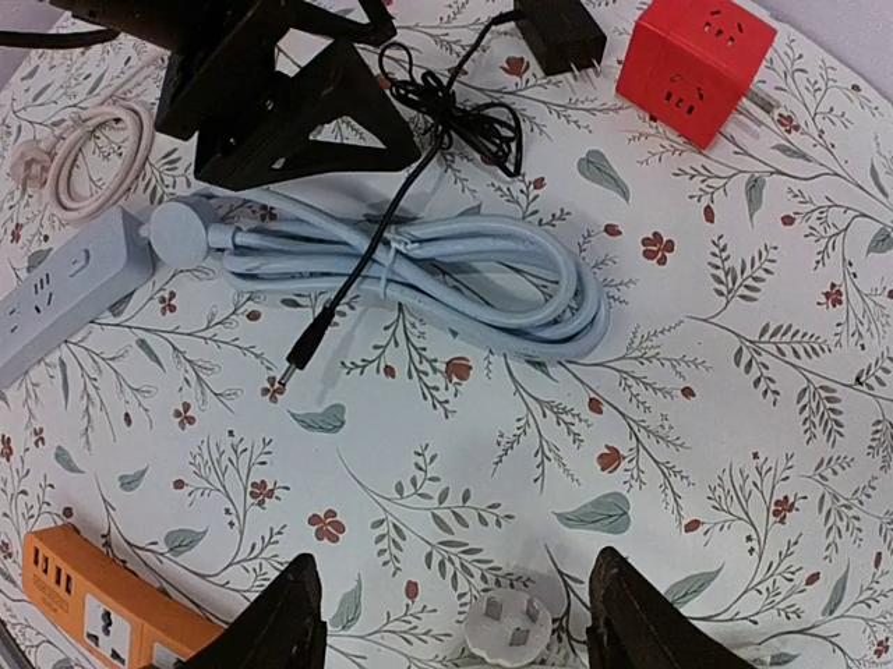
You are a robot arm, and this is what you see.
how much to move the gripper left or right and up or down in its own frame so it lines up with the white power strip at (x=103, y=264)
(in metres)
left 0.185 metres / up 0.033 metres

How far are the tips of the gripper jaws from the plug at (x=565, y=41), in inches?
around 9.5 inches

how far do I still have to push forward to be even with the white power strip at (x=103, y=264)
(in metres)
around 0.142 metres

